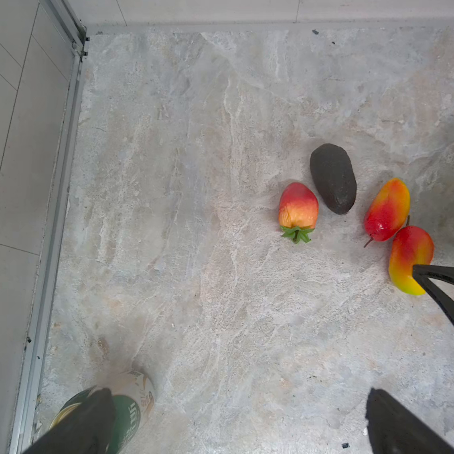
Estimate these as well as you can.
Operator: From the camera's view, which side of the red mango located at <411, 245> should I push, left or right, to slide it toward the dark oval fruit located at <331, 169>?
[A] right [B] left
Robot: A
Operator: Suppose the planner mirrors the frame horizontally. Which side, left or right, holds the red mango?
[A] right [B] left
Robot: B
Operator: If the image were mistakenly rotated a full 360 degrees, which side of centre would the dark oval fruit located at <331, 169> land on, right or left?
[A] right [B] left
Robot: A
